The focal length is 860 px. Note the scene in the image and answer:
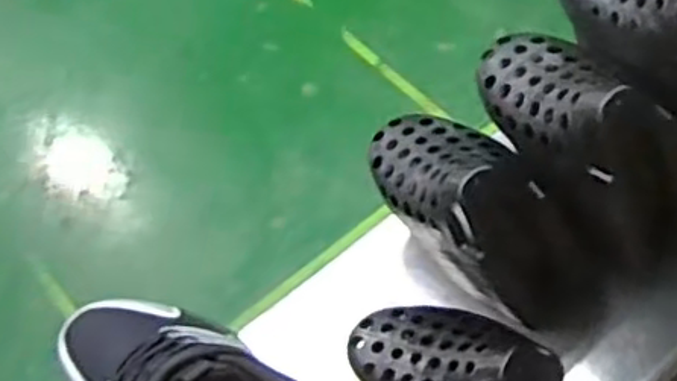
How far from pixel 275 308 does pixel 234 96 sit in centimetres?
25.2

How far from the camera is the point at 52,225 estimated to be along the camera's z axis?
785mm

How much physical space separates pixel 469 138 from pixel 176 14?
450mm

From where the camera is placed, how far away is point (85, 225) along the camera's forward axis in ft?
2.573

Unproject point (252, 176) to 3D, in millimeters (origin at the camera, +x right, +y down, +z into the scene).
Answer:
(-70, -11, 770)

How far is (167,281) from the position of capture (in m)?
0.732

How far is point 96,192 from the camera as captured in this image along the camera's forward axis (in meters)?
0.801

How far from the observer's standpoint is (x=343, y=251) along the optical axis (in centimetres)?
67.6

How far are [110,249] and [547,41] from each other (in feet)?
1.345

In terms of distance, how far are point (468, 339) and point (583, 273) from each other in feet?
0.333

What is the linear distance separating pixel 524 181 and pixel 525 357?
110 mm

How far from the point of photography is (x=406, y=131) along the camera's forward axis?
584 mm

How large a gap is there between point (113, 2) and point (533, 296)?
0.578 meters

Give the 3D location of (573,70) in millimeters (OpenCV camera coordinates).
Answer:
(145, -75, 521)

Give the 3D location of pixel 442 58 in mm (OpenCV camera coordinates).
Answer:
(99, -124, 811)

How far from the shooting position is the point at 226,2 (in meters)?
0.915

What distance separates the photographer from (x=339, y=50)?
83.2 cm

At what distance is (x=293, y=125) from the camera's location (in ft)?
2.593
